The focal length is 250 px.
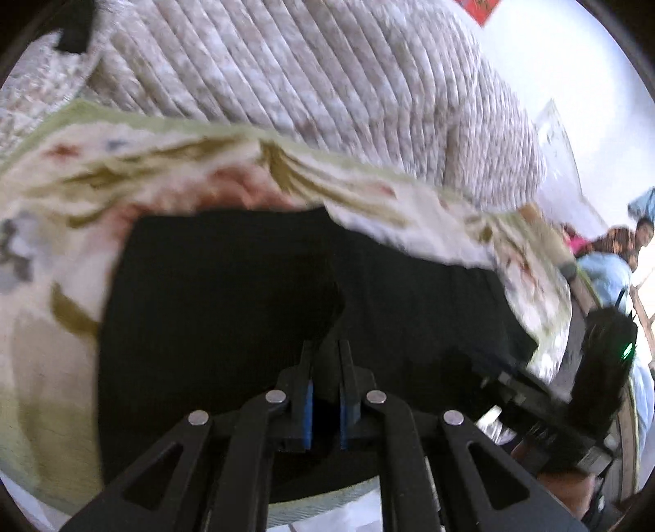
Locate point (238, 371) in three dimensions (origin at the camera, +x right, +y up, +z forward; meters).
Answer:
(-0.046, -0.049, 0.124)

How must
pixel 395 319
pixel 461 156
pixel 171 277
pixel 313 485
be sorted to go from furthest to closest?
pixel 461 156 → pixel 395 319 → pixel 171 277 → pixel 313 485

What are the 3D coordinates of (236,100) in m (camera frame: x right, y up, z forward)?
(-0.152, 0.315, 0.337)

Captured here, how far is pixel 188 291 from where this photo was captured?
0.138 metres

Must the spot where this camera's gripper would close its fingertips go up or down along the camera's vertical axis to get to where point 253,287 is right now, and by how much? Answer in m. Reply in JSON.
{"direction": "up", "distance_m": 0.031}

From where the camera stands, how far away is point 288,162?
32.9 centimetres

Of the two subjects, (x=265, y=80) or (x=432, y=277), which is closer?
(x=432, y=277)

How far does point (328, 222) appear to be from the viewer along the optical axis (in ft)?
0.762

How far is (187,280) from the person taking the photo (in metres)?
0.141

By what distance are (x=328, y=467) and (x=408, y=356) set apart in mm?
110

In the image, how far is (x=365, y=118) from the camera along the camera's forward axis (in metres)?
0.417

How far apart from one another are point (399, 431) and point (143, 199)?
25.2 cm

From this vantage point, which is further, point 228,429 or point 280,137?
point 280,137

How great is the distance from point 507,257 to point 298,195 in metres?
0.507

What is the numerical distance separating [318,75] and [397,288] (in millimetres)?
419

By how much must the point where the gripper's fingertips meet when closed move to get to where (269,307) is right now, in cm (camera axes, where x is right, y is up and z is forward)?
(-3.4, 1.8, 2.5)

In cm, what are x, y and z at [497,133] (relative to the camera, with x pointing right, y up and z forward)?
(51.3, 43.7, 51.6)

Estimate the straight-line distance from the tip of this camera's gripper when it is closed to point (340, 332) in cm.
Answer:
3.9

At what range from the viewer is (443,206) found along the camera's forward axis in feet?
1.559

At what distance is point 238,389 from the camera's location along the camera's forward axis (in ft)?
0.388

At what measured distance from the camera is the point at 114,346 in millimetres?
98

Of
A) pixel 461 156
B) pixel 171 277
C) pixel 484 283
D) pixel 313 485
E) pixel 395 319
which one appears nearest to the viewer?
pixel 313 485

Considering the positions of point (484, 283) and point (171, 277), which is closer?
point (171, 277)

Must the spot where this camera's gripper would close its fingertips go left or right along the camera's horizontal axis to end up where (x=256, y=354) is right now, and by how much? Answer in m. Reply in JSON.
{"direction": "left", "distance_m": 0.038}

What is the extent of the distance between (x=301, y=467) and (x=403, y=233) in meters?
0.310

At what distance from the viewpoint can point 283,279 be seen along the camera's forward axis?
0.172 meters

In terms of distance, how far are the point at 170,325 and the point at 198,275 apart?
0.125 feet
